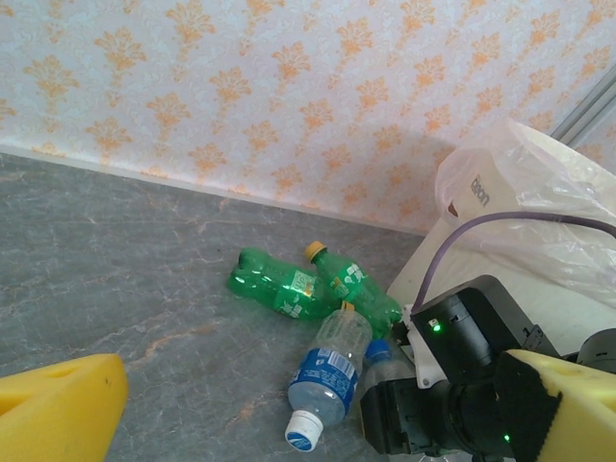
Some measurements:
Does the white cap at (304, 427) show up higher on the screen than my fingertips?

No

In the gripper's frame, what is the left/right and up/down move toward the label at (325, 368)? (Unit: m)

Right: 0.018 m and down: 0.213 m

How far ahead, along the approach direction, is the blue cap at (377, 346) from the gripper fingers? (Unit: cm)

28.6 cm

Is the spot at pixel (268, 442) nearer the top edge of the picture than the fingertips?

No

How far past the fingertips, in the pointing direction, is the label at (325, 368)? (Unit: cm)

21.0 cm

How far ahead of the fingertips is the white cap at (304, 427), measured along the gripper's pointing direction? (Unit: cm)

16.0 cm

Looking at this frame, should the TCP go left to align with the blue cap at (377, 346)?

No

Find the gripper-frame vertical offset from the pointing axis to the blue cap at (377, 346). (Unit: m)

Down: 0.255 m

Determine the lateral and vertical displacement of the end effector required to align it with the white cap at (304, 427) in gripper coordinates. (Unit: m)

Left: 0.002 m and down: 0.236 m

